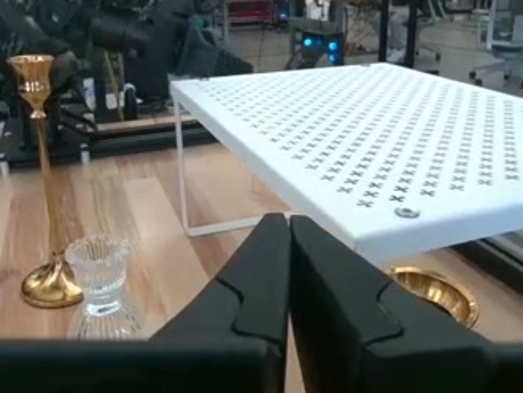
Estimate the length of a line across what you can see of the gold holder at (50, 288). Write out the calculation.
Actual span ≈ 19.3 cm
Edges: (38, 56), (52, 307)
Span in pixels = √((52 - 38)² + (307 - 56)²) = 251 px
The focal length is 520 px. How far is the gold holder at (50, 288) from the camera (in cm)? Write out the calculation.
Distance from the camera = focal length · actual span / span in pixels = 520 · 19.3 / 251 = 40.0 cm
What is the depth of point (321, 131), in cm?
31.6
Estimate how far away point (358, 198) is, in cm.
22.0
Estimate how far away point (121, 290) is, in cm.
32.0
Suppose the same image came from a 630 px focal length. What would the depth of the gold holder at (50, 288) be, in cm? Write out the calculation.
Distance from the camera = focal length · actual span / span in pixels = 630 · 19.3 / 251 = 48.4 cm
